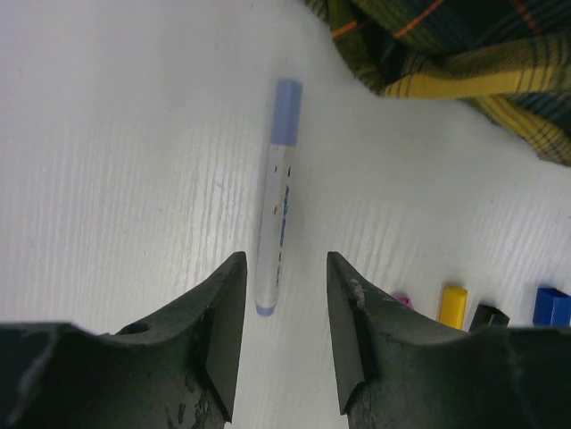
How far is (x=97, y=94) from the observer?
0.569ft

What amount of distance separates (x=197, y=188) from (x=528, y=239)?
18.3cm

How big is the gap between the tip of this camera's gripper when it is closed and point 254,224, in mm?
44

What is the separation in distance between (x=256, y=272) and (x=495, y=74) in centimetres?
13.9

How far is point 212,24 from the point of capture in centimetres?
16.8

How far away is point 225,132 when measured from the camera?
0.178 m

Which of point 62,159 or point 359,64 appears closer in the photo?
point 359,64

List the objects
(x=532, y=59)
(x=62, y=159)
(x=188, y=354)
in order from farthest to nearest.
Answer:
(x=62, y=159), (x=532, y=59), (x=188, y=354)

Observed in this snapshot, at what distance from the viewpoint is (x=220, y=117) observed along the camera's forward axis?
177 mm

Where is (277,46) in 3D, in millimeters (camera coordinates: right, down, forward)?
(-6, -82, 170)

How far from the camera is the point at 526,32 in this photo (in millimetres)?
119

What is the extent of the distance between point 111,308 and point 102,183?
0.234 feet

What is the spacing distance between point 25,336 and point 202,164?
0.153 metres

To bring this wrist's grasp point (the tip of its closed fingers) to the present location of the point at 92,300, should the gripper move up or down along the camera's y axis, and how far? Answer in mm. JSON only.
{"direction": "down", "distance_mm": 30}

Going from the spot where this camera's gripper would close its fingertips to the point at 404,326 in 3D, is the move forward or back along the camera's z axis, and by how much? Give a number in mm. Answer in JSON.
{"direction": "back", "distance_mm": 75}

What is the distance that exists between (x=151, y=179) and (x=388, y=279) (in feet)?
0.459

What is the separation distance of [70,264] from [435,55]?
0.683 ft

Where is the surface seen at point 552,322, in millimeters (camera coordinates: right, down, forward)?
(144, 60, 189)

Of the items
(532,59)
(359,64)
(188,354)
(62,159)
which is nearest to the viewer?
(188,354)

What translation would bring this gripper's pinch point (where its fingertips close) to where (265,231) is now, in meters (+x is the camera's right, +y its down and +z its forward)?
(-0.011, -0.010, 0.035)

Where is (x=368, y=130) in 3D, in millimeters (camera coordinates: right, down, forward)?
(40, -43, 179)

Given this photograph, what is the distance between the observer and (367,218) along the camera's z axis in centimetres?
18.8

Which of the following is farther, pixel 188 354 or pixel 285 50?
pixel 285 50

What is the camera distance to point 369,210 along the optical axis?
0.187 metres

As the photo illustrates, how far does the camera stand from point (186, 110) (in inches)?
6.92

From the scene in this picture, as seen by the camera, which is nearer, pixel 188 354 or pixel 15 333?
pixel 15 333

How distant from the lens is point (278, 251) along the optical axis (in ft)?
0.608
